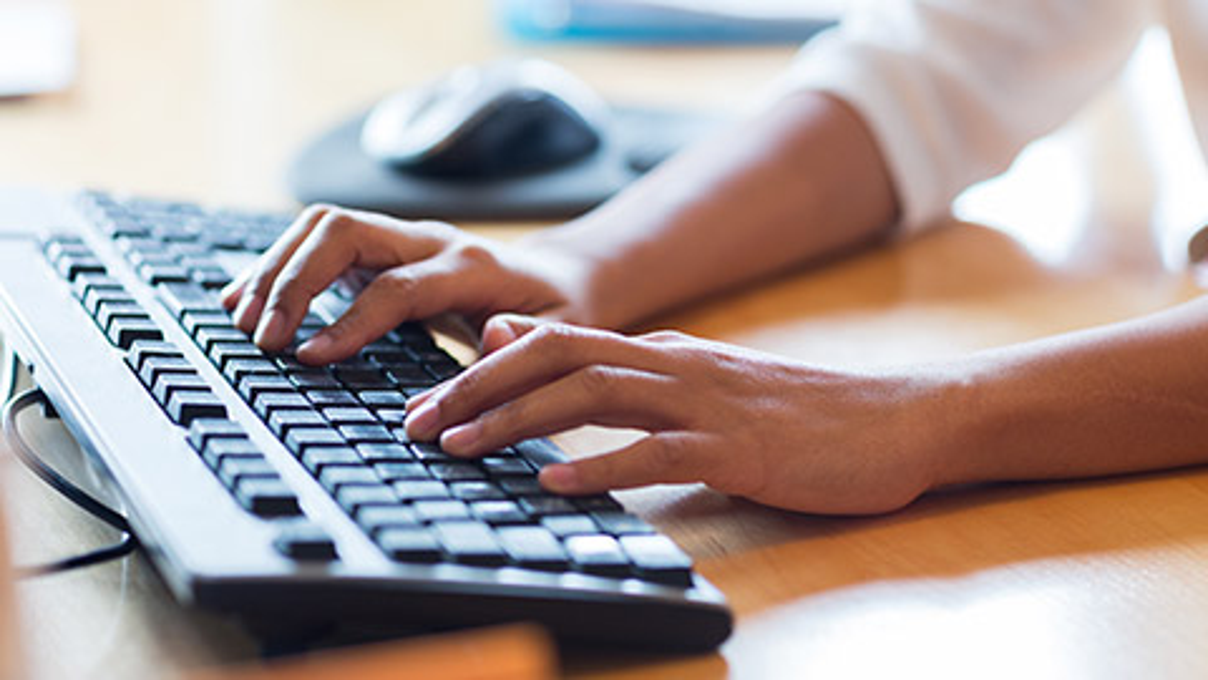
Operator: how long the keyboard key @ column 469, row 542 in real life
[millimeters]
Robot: ~19 millimeters
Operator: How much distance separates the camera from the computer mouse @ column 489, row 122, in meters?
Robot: ~0.975 meters
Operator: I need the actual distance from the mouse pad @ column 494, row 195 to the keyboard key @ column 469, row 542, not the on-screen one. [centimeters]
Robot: ~38.2 centimeters
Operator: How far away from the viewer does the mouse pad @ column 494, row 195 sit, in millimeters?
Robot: ~971 millimeters
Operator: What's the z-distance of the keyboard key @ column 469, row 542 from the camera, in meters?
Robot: ~0.604 meters
